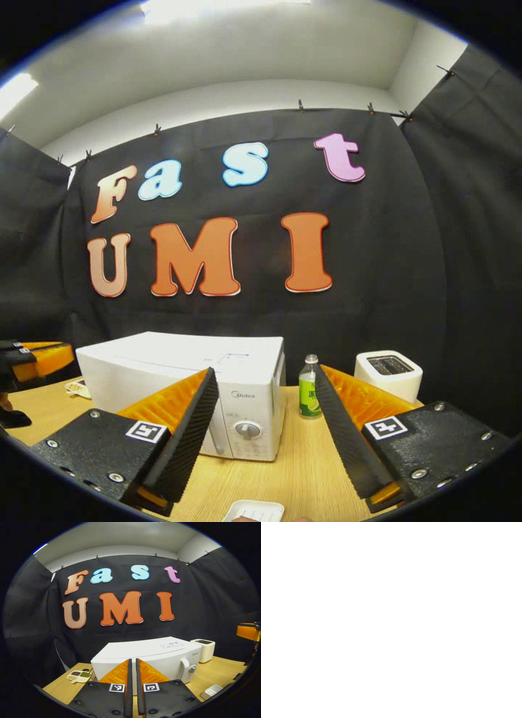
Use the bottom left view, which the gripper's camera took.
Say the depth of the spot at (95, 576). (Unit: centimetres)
75.1 cm
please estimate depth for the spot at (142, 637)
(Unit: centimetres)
72.3 cm
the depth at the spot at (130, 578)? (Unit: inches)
29.8 in
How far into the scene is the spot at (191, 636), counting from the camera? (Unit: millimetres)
723 mm
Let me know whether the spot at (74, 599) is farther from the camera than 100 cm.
no
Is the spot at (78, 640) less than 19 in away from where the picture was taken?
no
